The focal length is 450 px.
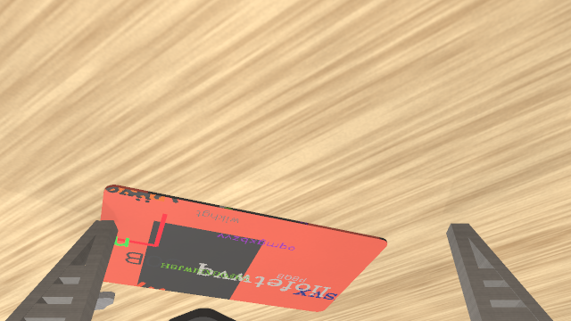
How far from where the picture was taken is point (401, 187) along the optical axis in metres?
0.122

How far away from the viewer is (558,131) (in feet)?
0.353

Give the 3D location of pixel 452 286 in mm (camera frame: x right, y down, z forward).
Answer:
(62, 47, 165)

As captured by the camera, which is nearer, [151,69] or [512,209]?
[151,69]

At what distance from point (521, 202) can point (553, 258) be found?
1.53 inches

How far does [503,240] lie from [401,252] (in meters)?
0.032

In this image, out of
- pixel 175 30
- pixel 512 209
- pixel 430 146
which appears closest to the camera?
pixel 175 30

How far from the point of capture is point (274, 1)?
0.268ft

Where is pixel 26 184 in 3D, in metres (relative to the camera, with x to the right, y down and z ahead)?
(-0.068, 0.006, 0.118)

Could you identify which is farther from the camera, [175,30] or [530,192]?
[530,192]

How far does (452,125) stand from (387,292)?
0.084m

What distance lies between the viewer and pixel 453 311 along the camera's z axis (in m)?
0.180

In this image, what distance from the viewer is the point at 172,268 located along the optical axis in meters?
0.149

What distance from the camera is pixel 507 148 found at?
112 mm

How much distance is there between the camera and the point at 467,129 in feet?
0.349

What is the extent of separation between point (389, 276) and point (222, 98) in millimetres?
96

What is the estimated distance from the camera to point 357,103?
0.328 feet
